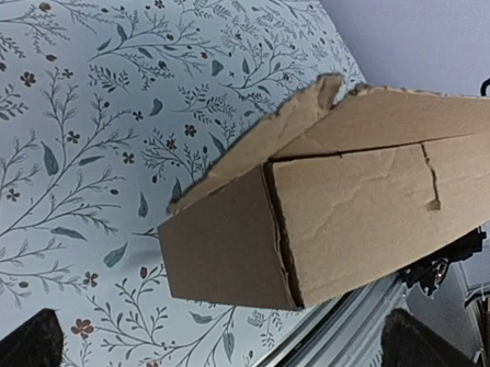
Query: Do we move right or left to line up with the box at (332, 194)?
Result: That's right.
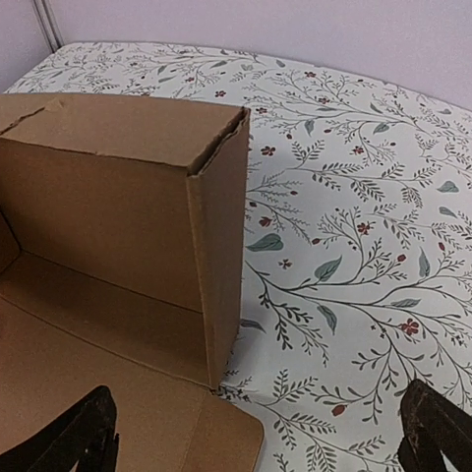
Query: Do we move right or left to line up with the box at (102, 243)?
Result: That's left.
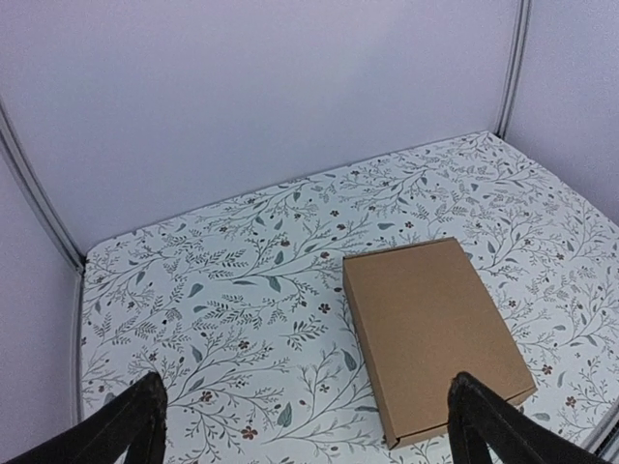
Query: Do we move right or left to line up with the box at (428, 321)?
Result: That's right.
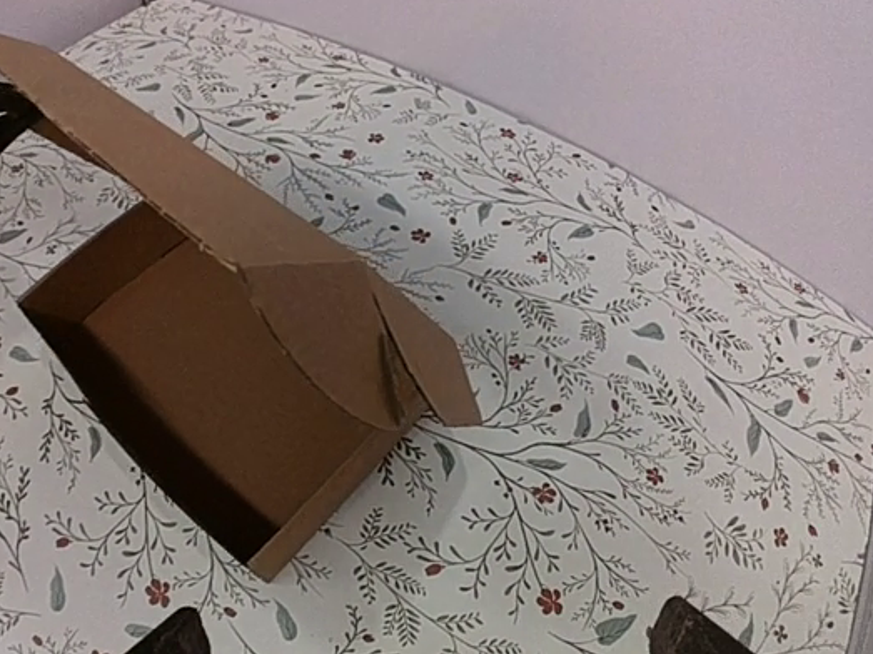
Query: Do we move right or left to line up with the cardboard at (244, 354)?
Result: That's left.
